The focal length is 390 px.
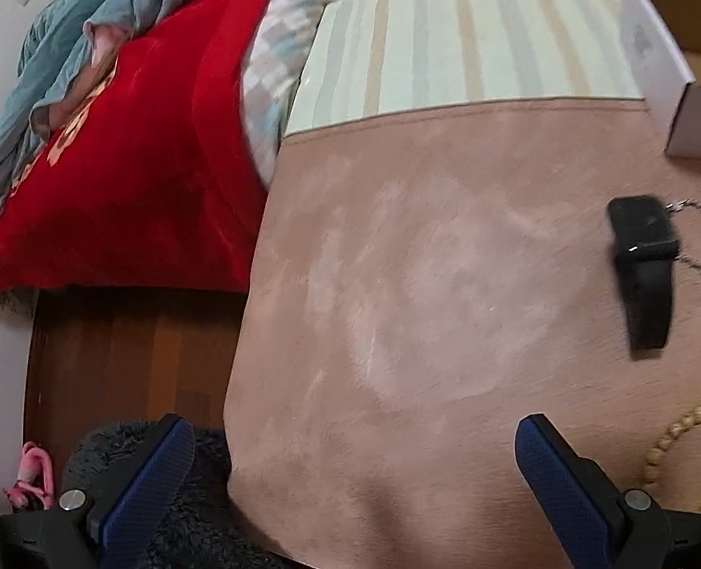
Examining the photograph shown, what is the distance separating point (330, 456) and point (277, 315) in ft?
0.333

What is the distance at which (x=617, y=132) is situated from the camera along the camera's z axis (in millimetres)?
199

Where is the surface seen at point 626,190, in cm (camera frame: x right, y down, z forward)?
(16.7, -5.9, 18.8)

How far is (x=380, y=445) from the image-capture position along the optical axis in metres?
0.207

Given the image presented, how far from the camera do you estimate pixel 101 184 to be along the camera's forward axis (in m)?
0.408

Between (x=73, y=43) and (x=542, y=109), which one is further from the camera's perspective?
(x=73, y=43)

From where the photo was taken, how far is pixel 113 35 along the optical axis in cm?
49.5

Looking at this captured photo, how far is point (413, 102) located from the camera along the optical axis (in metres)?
0.271

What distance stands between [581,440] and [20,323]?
6.112ft

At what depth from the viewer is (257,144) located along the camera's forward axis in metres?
0.327

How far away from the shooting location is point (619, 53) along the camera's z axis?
21.0 cm

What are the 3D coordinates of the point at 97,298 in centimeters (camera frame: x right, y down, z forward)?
(-87.3, 3.8, 114.0)

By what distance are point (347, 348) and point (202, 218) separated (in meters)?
0.276

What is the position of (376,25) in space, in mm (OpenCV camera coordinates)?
(25, -253, 320)

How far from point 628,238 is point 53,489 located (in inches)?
70.26

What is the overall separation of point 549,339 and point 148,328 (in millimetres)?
1038

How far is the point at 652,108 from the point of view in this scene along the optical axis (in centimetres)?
18.2

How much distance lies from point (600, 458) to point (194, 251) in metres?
0.490

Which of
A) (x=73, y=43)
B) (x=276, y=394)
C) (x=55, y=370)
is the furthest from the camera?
(x=55, y=370)

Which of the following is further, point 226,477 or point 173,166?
point 173,166

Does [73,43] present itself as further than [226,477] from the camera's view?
Yes

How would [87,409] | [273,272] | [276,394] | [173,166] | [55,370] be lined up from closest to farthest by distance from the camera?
[276,394] < [273,272] < [173,166] < [87,409] < [55,370]

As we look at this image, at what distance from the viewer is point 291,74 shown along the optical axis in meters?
0.329
